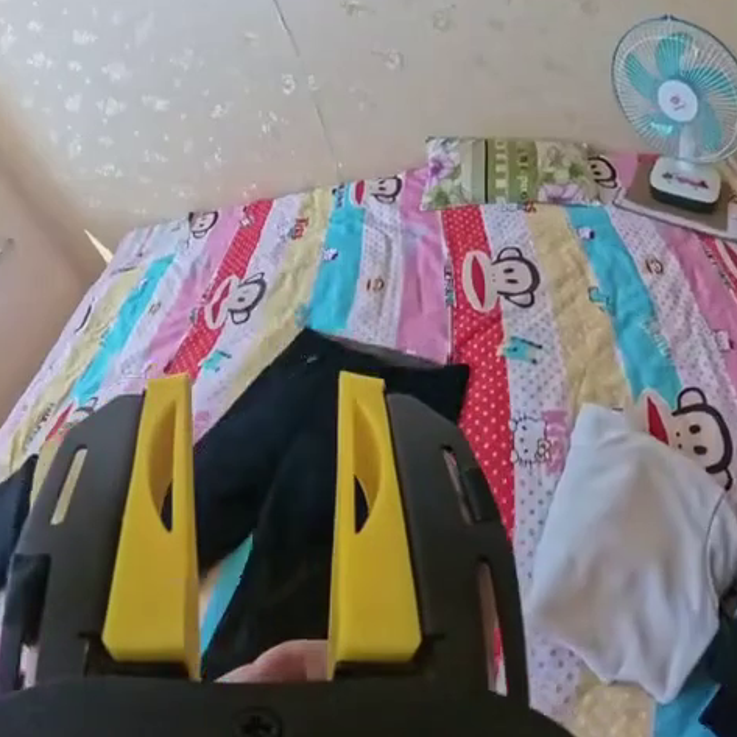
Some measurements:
Depth comparison between pixel 430,348 and pixel 225,211: which is farther?
A: pixel 225,211 B: pixel 430,348
A
Depth comparison between pixel 516,320 and pixel 597,225: which is farther?
A: pixel 597,225 B: pixel 516,320
A
Depth comparison between pixel 39,53 and pixel 38,309: which is farther?
A: pixel 38,309 B: pixel 39,53
A
Pixel 225,211 to pixel 38,309, how far?
A: 76.4 centimetres B: 112.3 centimetres
B
What's the depth of pixel 496,81 in this frame?
A: 221.1 centimetres B: 41.7 centimetres C: 72.7 centimetres D: 126.8 centimetres
D
Now find how far pixel 597,225 is from pixel 496,81.
A: 57.1 centimetres B: 228.7 centimetres C: 457.7 centimetres D: 114.3 centimetres
A
Now find how far pixel 430,348 is from pixel 39,53.
A: 364.2 centimetres B: 184.1 centimetres
B
